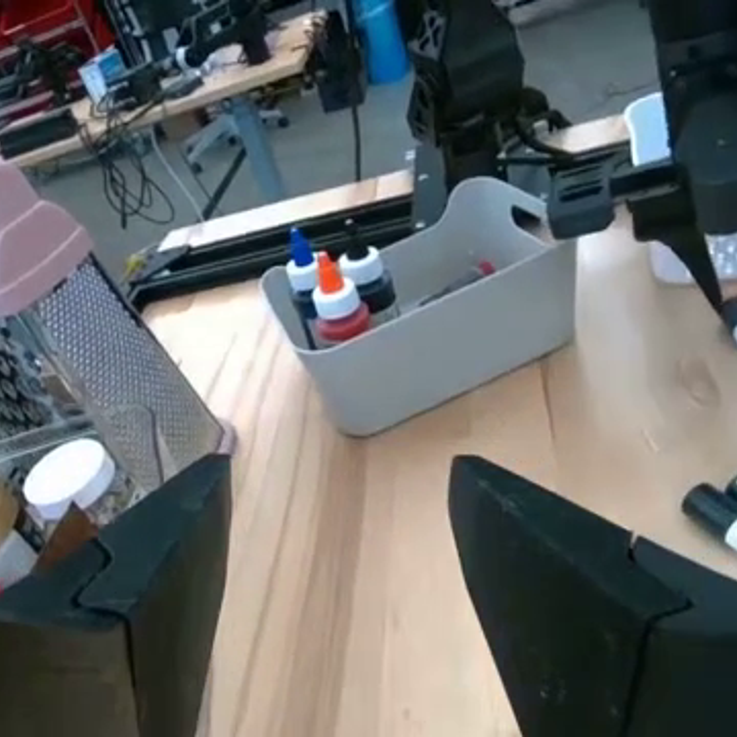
How far into the scene is the grater seen at <58, 357>, counting from the camera? Reply in plain English.
=> Roughly 37.2 centimetres.
the depth at the small grey bin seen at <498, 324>? Reply in plain English.
=> That's 41.3 centimetres.
Check: the grater seen at <58, 357> lies to the left of the end effector? Answer yes or no.
=> Yes
Is the small grey bin located at the right of the gripper, in this picture? Answer yes or no.
=> Yes
